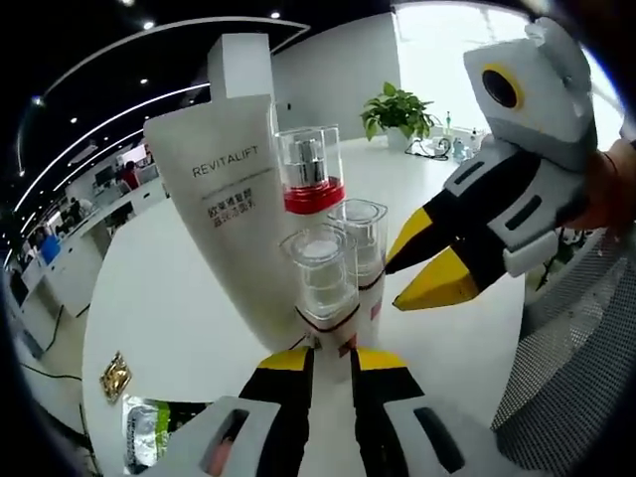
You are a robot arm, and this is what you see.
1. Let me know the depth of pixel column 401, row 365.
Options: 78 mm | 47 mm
78 mm
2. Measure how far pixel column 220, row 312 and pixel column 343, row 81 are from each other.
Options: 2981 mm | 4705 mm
2981 mm
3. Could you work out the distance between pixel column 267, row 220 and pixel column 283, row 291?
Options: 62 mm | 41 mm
41 mm
